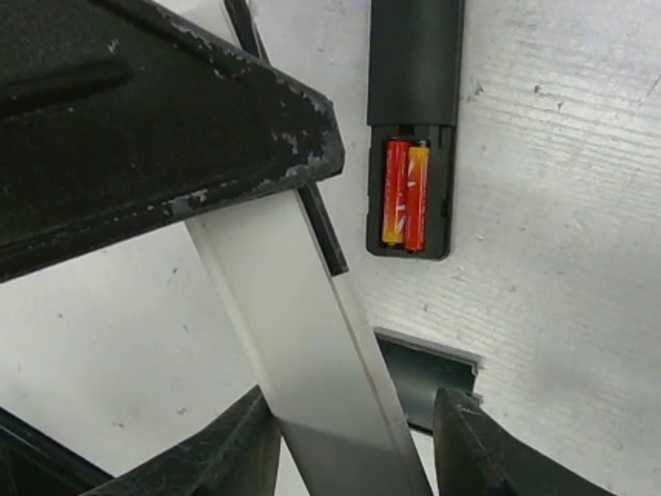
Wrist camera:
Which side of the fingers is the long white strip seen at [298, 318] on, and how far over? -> Left by 1.1 cm.
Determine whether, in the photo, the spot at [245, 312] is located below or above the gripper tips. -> Above.
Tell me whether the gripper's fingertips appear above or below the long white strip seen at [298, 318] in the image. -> Below.
